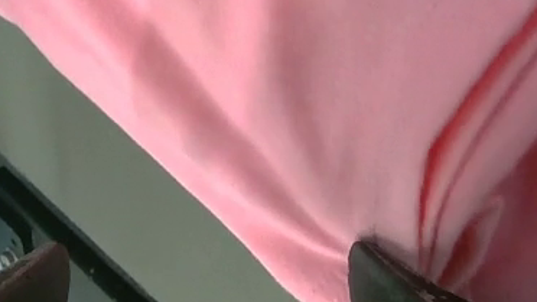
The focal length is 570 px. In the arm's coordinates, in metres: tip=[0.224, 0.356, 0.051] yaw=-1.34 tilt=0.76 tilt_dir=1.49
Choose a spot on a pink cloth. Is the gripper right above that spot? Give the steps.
Pink cloth: pixel (397, 35)
Going straight down, the gripper lands at: (256, 215)
Gap right in the picture ~ 0.029 m
Gap up in the picture ~ 0.063 m
Picture right, in the arm's axes = (cos(yaw), sin(yaw)) = (cos(-1.34), sin(-1.34)) = (0.229, -0.973)
Picture up, in the arm's axes = (-sin(yaw), cos(yaw)) = (0.973, 0.229)
Move = gap right * picture right + gap up * picture up = 0.029 * (0.229, -0.973) + 0.063 * (0.973, 0.229) = (0.068, -0.014) m
Target = tip + move = (0.224, 0.356) + (0.068, -0.014) = (0.292, 0.342) m
Length of the move = sqrt(0.068**2 + (-0.014)**2) = 0.069 m
Lined up (within 0.02 m)? 0.069 >= 0.02, so no
